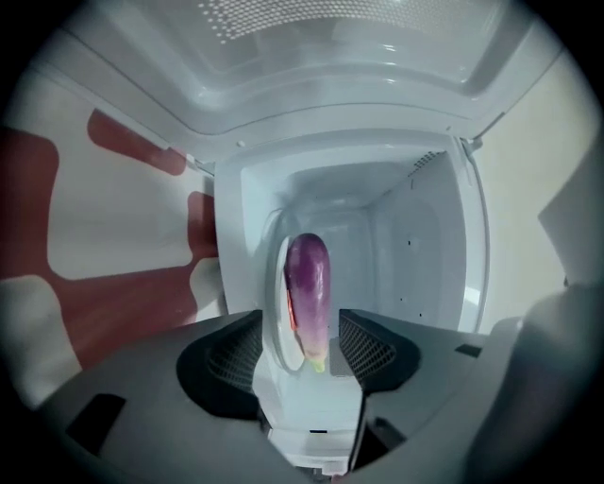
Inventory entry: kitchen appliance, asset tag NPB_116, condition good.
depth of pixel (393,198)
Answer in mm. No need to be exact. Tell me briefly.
About 206 mm.
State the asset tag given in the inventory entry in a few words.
NPB_116
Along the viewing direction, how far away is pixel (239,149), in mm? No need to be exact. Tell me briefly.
Around 91 mm.
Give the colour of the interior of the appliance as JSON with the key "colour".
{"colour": "white"}
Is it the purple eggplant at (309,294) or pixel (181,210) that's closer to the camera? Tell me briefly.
Pixel (181,210), I think.
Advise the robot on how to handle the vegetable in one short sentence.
Grip it gently around the middle so the skin isn't bruised.
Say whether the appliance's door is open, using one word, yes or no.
Yes
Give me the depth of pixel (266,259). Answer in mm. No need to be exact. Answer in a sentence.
That's 135 mm.
